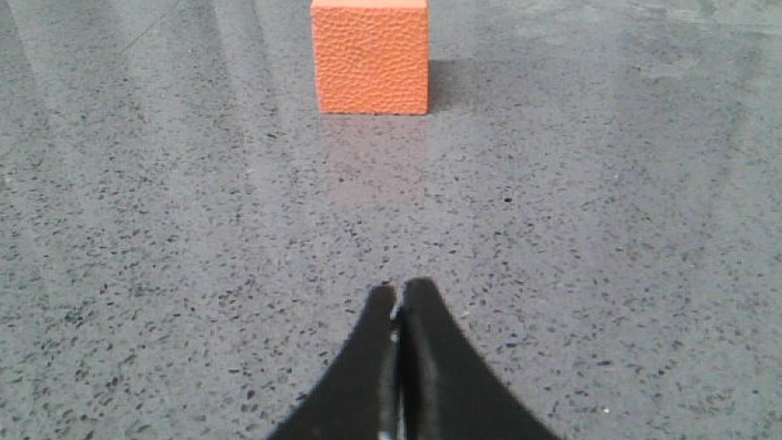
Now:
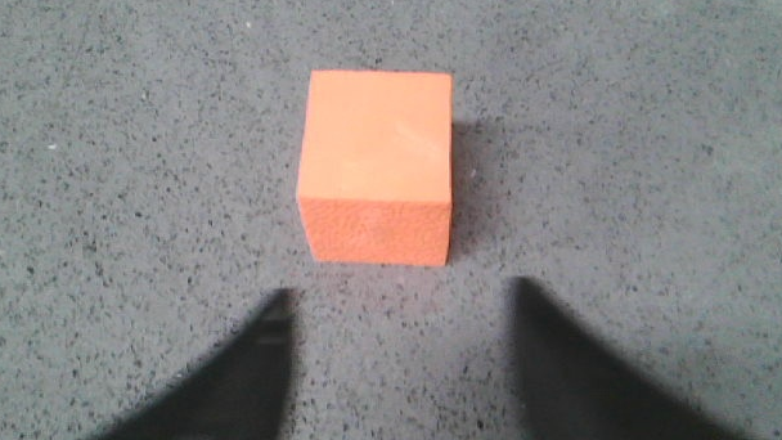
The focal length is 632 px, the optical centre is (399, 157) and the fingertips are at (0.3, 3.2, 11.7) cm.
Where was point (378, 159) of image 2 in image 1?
out of view
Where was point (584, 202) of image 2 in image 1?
[539, 89]
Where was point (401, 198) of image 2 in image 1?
[390, 6]
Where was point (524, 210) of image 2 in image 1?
[491, 92]
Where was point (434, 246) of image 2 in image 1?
[416, 77]
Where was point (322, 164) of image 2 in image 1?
out of view
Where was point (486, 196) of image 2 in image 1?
[461, 87]
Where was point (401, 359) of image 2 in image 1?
[389, 152]
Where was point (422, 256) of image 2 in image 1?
[408, 96]
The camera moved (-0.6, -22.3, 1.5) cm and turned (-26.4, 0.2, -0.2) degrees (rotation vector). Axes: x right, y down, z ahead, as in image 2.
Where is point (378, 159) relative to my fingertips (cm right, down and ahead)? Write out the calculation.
In image 1: out of view, so can't triangulate
Estimated depth ~ 24.4 cm
Right of the camera = (x - centre x) * depth / focal length = (378 - 399) * 24.4 / 632 = -0.8 cm
Down from the camera = (y - centre y) * depth / focal length = (159 - 157) * 24.4 / 632 = 0.1 cm
From the fingertips = (right, down, depth) - fingertips = (-0.8, 0.1, 24.4) - (0.3, 3.2, 11.7) = (-1.1, -3.1, 12.7) cm
Between the fingers? no
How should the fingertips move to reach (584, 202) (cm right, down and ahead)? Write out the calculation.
In image 1: (539, 89)
Lens distortion: small
Without the rotation = (539, 89) rotated by (26.4, -0.2, 0.2) degrees = (562, -245)
Disparity in y = -245 - 202 = -447 px
Pixels from centre = -245 - 157 = -402 px
Depth = (focal length * move down - pixels from centre * move ahead) / disparity = (632 * (-22.3) - (-402) * 1.5) / (-447) = (-14093.6 - (-603)) / (-447) = -13490.6 / (-447) = 30.2 cm
Right of the camera = (x - centre x) * depth / focal length = (584 - 399) * 30.2 / 632 = 8.8 cm
Down from the camera = (y - centre y) * depth / focal length = (202 - 157) * 30.2 / 632 = 2.2 cm
From the fingertips = (right, down, depth) - fingertips = (8.8, 2.2, 30.2) - (0.3, 3.2, 11.7) = (8.5, -1.0, 18.5) cm
Between the fingers? no
